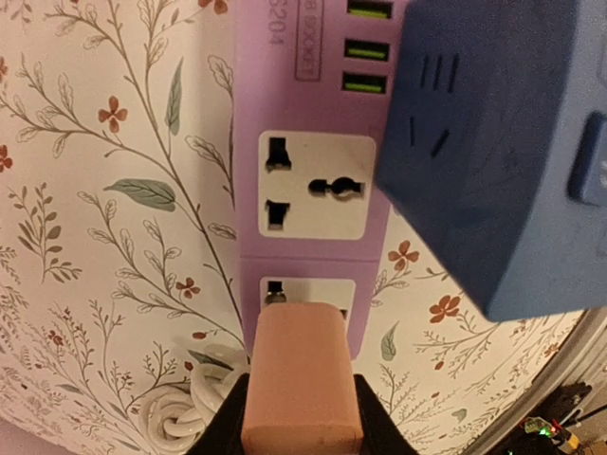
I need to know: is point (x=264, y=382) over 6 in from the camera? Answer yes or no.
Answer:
No.
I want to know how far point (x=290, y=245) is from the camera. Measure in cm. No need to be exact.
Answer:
10
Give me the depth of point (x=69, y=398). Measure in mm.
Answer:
208
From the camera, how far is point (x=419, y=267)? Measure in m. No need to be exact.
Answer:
0.15
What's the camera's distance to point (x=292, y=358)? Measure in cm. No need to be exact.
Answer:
7
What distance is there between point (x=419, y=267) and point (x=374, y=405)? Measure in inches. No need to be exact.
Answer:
3
